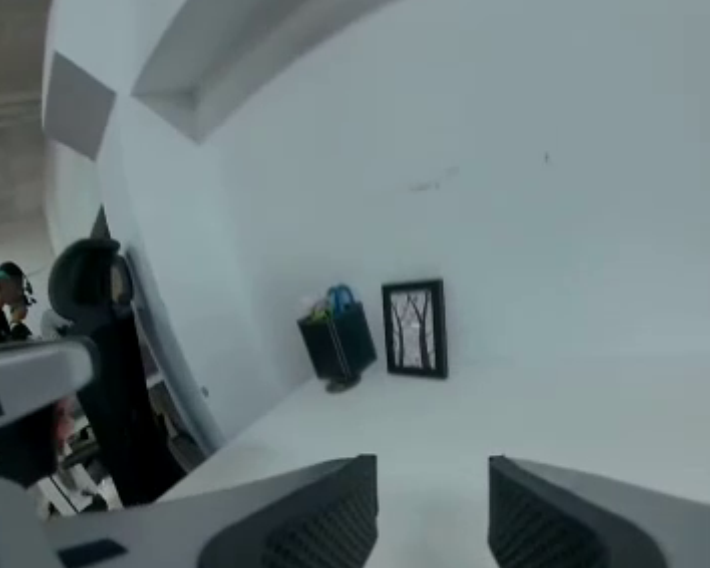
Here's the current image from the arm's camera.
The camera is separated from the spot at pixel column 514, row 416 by 30.7 centimetres.
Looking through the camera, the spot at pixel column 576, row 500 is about 5.3 centimetres away.
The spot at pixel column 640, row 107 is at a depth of 23.1 centimetres.
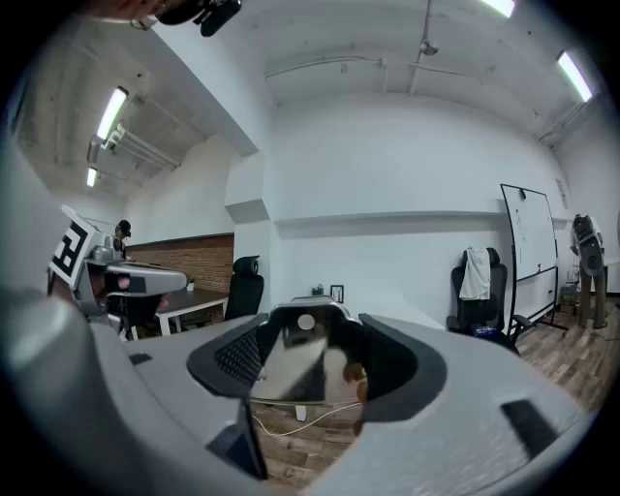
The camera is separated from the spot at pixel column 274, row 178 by 133.6 centimetres.
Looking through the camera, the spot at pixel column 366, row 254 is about 123.4 centimetres away.
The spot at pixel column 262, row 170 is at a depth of 117.9 centimetres.
